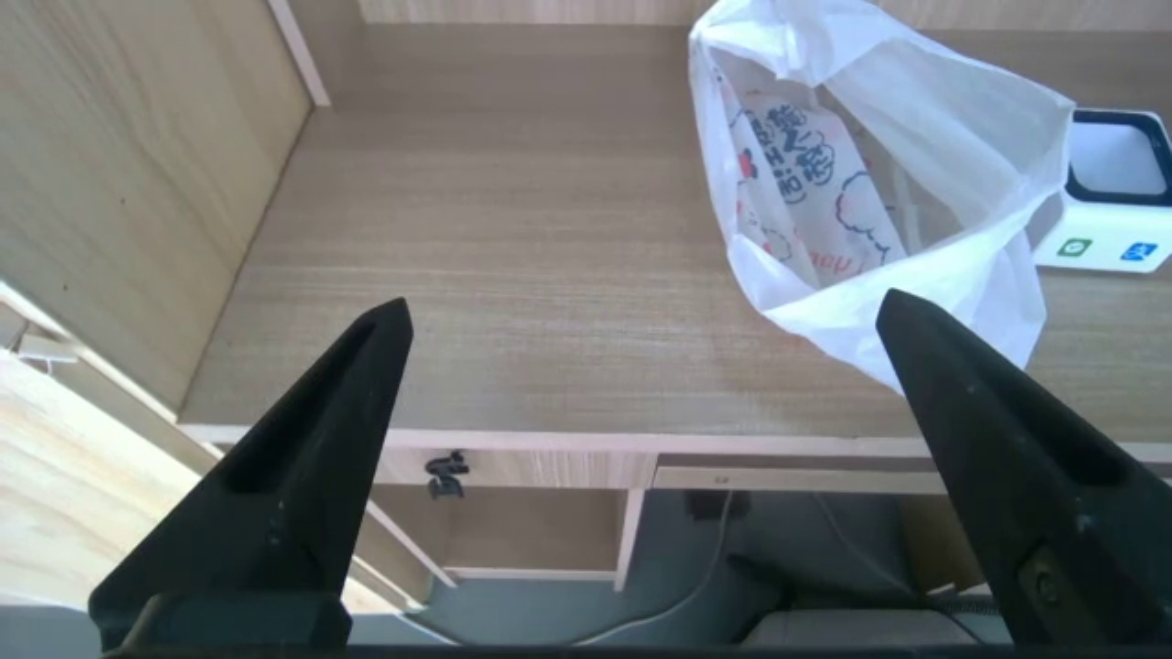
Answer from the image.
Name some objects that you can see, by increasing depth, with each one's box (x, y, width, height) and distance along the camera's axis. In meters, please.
black cable clip: [425, 450, 46, 50], 0.419 m
white plastic bag: [690, 0, 383, 390], 0.458 m

